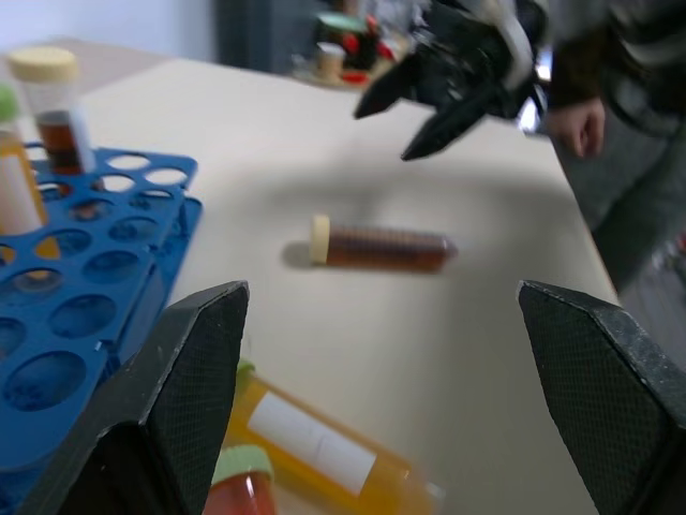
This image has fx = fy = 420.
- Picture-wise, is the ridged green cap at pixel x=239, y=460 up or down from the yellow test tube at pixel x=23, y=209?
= down
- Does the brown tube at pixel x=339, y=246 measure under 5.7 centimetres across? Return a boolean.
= true
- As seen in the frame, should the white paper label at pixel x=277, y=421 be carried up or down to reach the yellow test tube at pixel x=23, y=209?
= up
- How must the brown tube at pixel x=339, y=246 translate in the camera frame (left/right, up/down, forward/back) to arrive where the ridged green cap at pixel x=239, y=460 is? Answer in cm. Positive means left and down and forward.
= (4, 9, -14)
